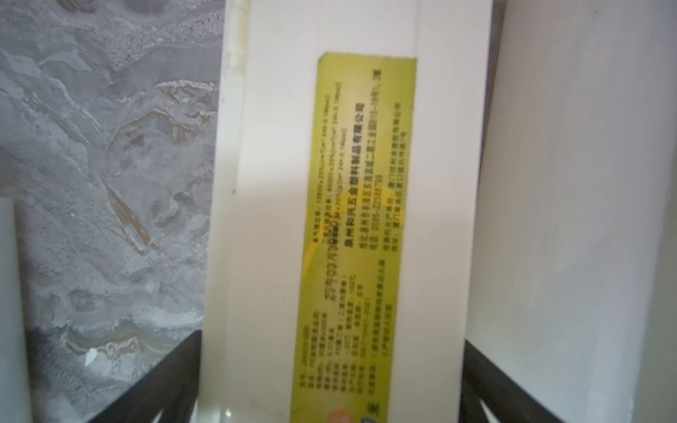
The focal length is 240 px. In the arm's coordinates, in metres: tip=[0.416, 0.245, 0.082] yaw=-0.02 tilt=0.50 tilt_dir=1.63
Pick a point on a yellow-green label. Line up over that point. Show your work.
Yellow-green label: at (365, 85)
Where the gripper would land: (326, 343)
Offset right in the picture ≈ 0.011 m
Offset up in the picture ≈ 0.083 m
Picture right, in the arm's axes = (cos(yaw), sin(yaw)) = (cos(-0.02), sin(-0.02)) = (1.000, -0.020)
Picture up, in the arm's axes = (-sin(yaw), cos(yaw)) = (0.020, 1.000)
Move = offset right × picture right + offset up × picture up = 0.011 × (1.000, -0.020) + 0.083 × (0.020, 1.000) = (0.013, 0.083) m
New position = tip + move = (0.416, 0.245) + (0.013, 0.083) = (0.429, 0.328) m
Distance to move = √(0.013² + 0.083²) = 0.084 m
Lined up already (within 0.02 m)? 0.084 ≥ 0.02, so no
